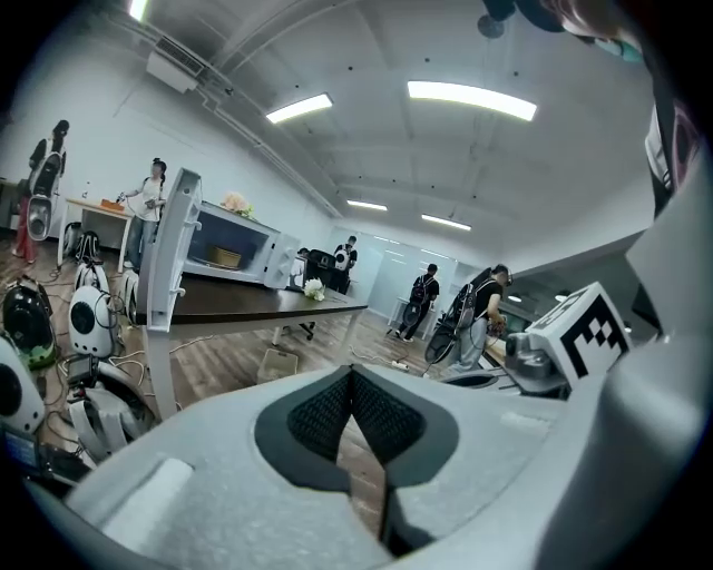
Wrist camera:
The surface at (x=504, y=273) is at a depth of 1.31 m.
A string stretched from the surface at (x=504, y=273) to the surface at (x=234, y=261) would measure 2.05 m.
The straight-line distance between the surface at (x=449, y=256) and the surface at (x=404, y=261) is 1.28 m.
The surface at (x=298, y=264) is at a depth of 0.91 m.
